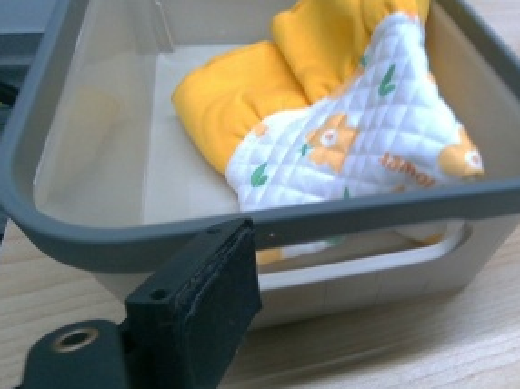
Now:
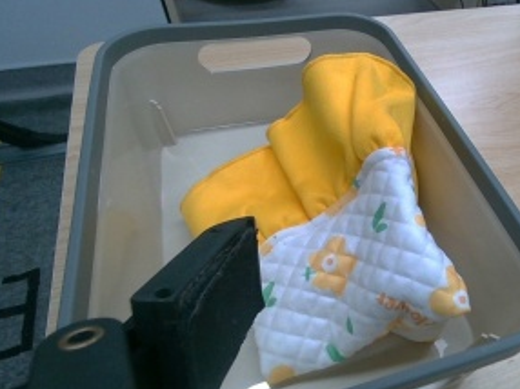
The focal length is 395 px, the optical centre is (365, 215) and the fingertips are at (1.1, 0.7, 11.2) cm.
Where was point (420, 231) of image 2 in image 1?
[432, 88]
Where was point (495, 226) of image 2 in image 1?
[512, 105]
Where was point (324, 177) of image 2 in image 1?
[329, 64]
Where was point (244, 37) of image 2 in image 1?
out of view
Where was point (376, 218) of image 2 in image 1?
[383, 84]
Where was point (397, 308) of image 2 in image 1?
[401, 169]
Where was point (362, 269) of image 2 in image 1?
[365, 138]
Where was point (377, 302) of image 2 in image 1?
[379, 164]
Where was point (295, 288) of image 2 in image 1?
[289, 164]
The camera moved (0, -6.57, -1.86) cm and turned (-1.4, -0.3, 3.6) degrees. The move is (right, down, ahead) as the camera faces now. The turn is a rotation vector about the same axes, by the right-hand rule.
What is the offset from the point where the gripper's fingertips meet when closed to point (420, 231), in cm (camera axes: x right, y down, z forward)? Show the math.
Same point in image 1: (432, 88)
Lens distortion: small
With the camera's turn undone = (432, 88) rotated by (1.4, 0.3, -3.6) degrees = (426, 73)
Disparity in y = 73 − 231 = -158 px
Pixels from centre = 73 − 215 = -142 px
Depth = (focal length × move down − pixels from centre × move ahead) / disparity = (395 × (-6.57) − (-142) × (-1.86)) / (-158) = (-2595.15 − 264.12) / (-158) = -2859.27 / (-158) = 18.1 cm
Right of the camera = (x − centre x) × depth / focal length = (420 − 365) × 18.1 / 395 = 2.5 cm
Down from the camera = (y − centre y) × depth / focal length = (231 − 215) × 18.1 / 395 = 0.7 cm
Offset = (right, down, depth) − fingertips = (2.5, 0.7, 18.1) − (1.1, 0.7, 11.2) = (1.4, 0.0, 6.9) cm
Between the fingers? no
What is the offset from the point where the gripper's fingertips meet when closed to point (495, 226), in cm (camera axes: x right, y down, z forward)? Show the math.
Same point in image 1: (512, 105)
Lens distortion: small
With the camera's turn undone = (512, 105) rotated by (1.4, 0.3, -3.6) degrees = (508, 85)
Disparity in y = 85 − 226 = -141 px
Pixels from centre = 85 − 215 = -130 px
Depth = (focal length × move down − pixels from centre × move ahead) / disparity = (395 × (-6.57) − (-130) × (-1.86)) / (-141) = (-2595.15 − 241.8) / (-141) = -2836.95 / (-141) = 20.1 cm
Right of the camera = (x − centre x) × depth / focal length = (495 − 365) × 20.1 / 395 = 6.6 cm
Down from the camera = (y − centre y) × depth / focal length = (226 − 215) × 20.1 / 395 = 0.6 cm
Offset = (right, down, depth) − fingertips = (6.6, 0.6, 20.1) − (1.1, 0.7, 11.2) = (5.5, -0.1, 8.9) cm
Between the fingers? no
